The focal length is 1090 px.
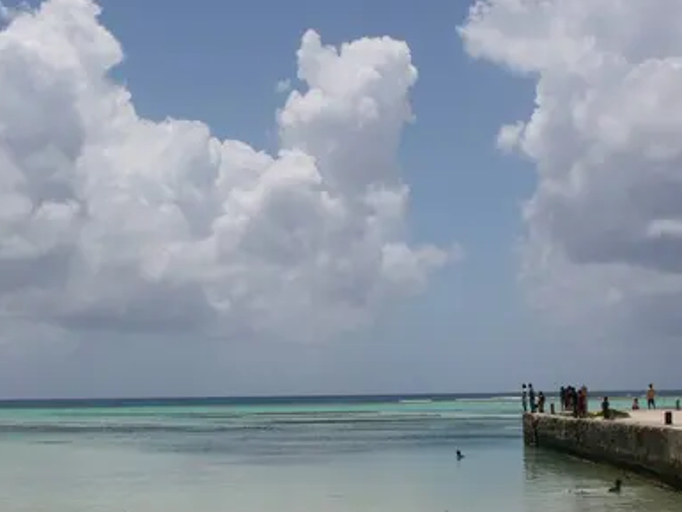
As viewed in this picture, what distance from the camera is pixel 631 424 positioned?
4667 cm

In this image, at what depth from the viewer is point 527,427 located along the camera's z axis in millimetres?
69643

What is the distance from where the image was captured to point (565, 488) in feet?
137

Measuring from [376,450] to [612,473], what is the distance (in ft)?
69.5

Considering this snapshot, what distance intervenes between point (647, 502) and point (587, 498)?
6.97ft

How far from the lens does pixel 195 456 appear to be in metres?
61.3

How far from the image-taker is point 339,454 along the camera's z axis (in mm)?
62644

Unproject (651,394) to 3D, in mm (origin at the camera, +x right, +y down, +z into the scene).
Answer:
(20956, 9380, 75393)

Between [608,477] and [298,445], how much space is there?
3109 centimetres

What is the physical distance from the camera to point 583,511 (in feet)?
112

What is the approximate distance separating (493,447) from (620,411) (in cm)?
1199

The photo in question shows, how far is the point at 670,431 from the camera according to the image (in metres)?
40.9

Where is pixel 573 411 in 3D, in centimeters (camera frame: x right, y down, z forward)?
(1352, 912, 6468)

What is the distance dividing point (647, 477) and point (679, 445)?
13.7 ft

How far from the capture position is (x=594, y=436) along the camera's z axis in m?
53.0

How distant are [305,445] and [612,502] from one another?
38888 millimetres

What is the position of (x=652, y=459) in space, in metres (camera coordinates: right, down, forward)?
(11.91, 7.81, 42.57)

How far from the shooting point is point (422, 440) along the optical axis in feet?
258
